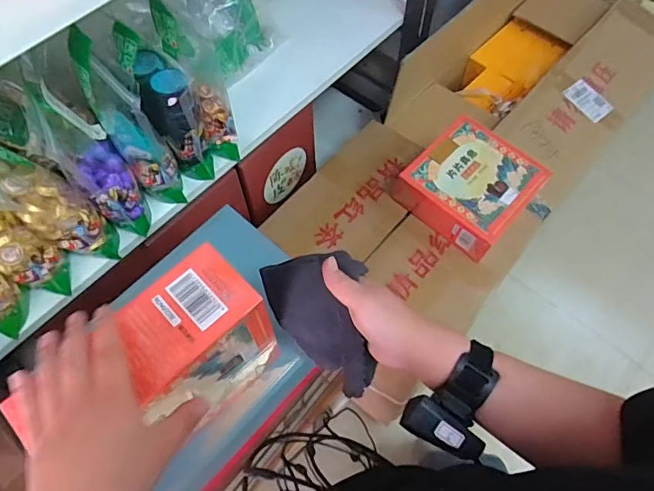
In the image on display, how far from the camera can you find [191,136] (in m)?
0.684

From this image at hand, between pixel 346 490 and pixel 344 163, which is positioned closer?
pixel 346 490

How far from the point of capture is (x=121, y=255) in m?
0.699

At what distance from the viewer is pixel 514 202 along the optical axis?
856mm

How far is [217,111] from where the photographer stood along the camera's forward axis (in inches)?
27.15

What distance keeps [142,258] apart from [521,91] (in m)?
0.976

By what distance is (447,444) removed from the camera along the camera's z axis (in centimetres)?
40.8

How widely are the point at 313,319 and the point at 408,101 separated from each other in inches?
32.16

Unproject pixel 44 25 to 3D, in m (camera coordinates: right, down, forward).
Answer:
(-0.259, -0.201, 0.438)

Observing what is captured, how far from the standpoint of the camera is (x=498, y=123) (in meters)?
1.112

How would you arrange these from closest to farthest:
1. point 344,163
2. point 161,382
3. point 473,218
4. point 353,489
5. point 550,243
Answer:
point 161,382 → point 353,489 → point 473,218 → point 344,163 → point 550,243

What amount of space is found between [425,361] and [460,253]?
0.529 metres

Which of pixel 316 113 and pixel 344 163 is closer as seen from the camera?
pixel 344 163

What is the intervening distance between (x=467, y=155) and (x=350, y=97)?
1.574ft

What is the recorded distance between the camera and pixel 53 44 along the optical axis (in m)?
0.650

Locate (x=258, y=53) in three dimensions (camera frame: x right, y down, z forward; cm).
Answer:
(-12.3, -34.5, 86.1)

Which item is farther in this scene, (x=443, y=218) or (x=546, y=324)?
(x=546, y=324)

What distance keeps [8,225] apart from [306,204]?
0.520m

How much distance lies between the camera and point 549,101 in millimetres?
1105

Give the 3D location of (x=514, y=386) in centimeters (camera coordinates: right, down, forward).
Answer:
(15.9, 12.0, 40.7)

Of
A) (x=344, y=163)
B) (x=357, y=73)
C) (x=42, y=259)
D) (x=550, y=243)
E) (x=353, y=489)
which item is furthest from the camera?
(x=550, y=243)

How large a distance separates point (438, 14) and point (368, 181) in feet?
3.850

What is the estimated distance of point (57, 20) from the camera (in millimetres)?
439
